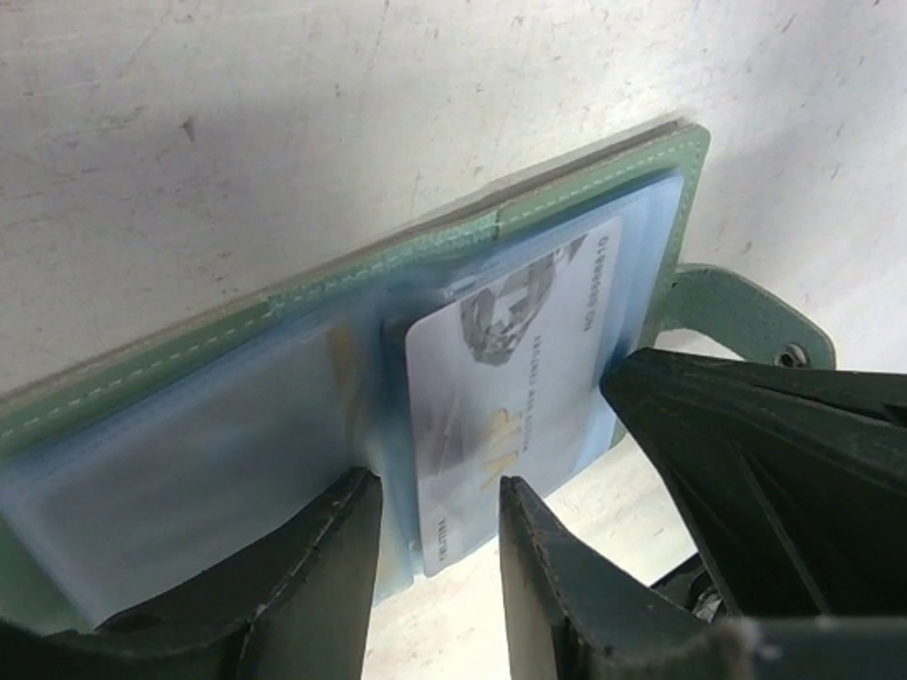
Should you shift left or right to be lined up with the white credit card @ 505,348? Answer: Right for the white credit card @ 505,348.
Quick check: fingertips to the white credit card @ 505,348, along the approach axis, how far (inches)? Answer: Still 0.7 in.
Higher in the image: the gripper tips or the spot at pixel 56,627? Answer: In the image, the gripper tips appear higher than the spot at pixel 56,627.
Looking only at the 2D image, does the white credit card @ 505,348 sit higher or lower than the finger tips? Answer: The white credit card @ 505,348 is higher in the 2D image.
